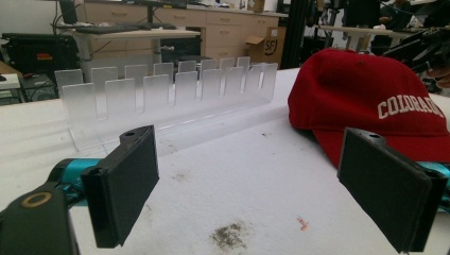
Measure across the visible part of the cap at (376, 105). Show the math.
True size: about 18.2 cm
Edges: (290, 110), (434, 103)
Size in the image = sqrt((434 - 290)^2 + (110 - 103)^2) = 144 px
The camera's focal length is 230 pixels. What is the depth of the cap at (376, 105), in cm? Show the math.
Distance from the camera = focal length * true size / size in the image = 230 * 18.2 / 144 = 29.1 cm
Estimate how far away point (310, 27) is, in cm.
353.0
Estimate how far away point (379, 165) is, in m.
0.076
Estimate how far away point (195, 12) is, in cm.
269.3
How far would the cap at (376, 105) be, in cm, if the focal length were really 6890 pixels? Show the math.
Distance from the camera = focal length * true size / size in the image = 6890 * 18.2 / 144 = 870.8 cm
